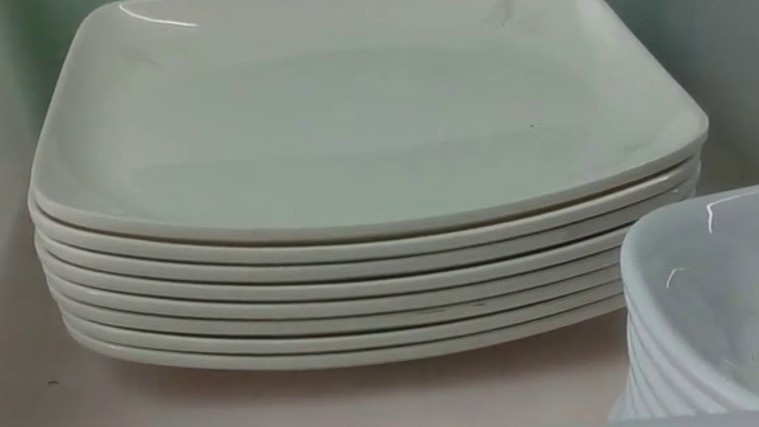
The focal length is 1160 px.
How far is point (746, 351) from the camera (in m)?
0.28
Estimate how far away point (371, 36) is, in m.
0.54
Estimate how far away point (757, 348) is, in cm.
27.9
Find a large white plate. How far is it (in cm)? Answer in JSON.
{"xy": [434, 105], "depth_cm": 48.1}
